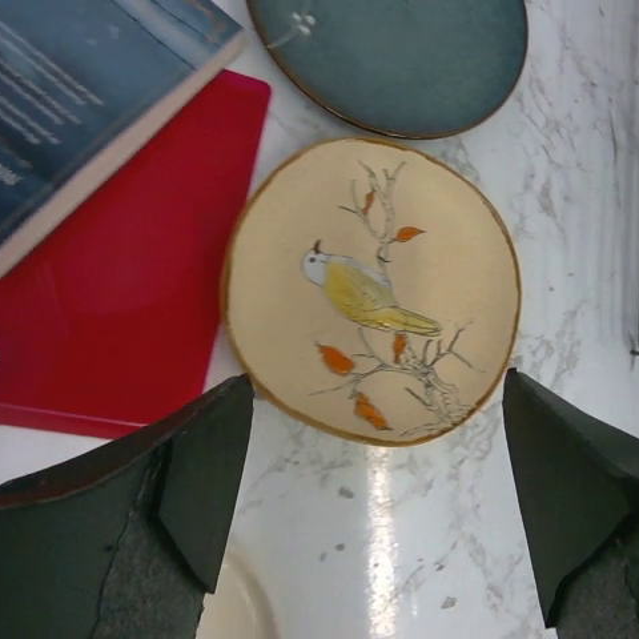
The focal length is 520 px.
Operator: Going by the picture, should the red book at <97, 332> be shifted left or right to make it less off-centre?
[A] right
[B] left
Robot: [A]
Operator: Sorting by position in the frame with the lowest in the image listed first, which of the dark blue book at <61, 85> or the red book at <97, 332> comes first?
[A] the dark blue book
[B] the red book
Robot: [B]
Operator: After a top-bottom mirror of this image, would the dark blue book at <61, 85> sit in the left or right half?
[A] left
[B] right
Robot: [A]
